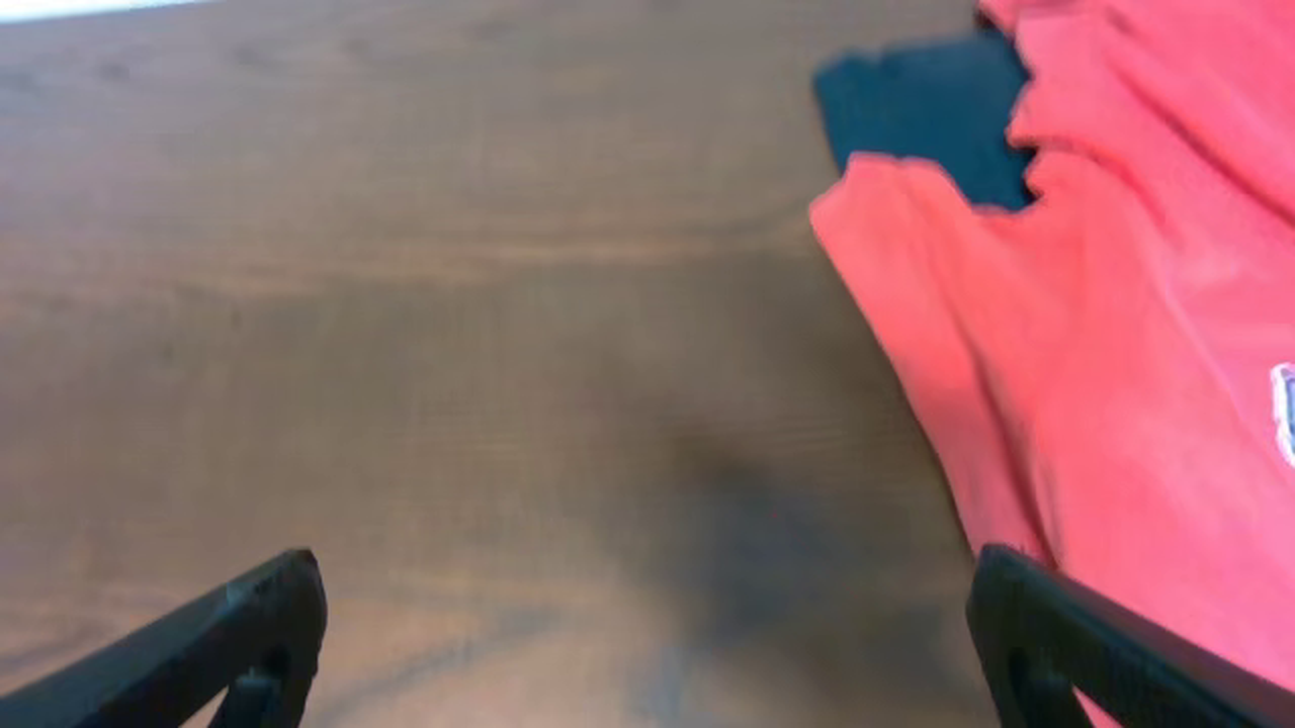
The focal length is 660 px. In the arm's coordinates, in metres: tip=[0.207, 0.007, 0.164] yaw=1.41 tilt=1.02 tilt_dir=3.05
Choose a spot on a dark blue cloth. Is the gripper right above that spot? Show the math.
Dark blue cloth: at (915, 102)
Going straight down, the gripper lands at: (696, 719)
Error right in the picture ~ 0.137 m
Error up in the picture ~ 0.309 m
Picture right, in the arm's axes = (cos(yaw), sin(yaw)) = (cos(1.41), sin(1.41)) = (0.160, 0.987)
Picture up, in the arm's axes = (-sin(yaw), cos(yaw)) = (-0.987, 0.160)
Move = error right * picture right + error up * picture up = 0.137 * (0.160, 0.987) + 0.309 * (-0.987, 0.160) = (-0.283, 0.185) m
Target = tip + move = (0.207, 0.007) + (-0.283, 0.185) = (-0.076, 0.192) m
Length of the move = sqrt((-0.283)**2 + 0.185**2) = 0.338 m
Lined up (within 0.02 m)? 0.338 >= 0.02, so no
